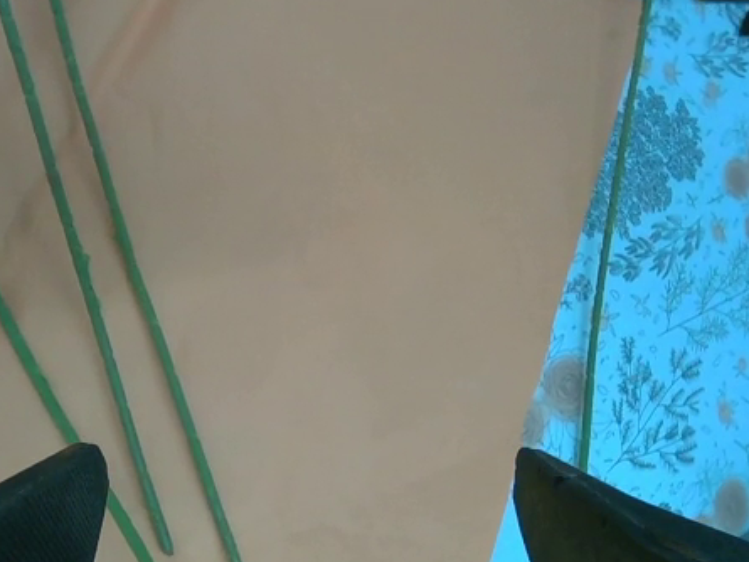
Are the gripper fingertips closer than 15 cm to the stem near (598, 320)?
Nope
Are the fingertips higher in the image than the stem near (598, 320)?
Nope
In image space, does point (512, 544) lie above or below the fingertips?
Below
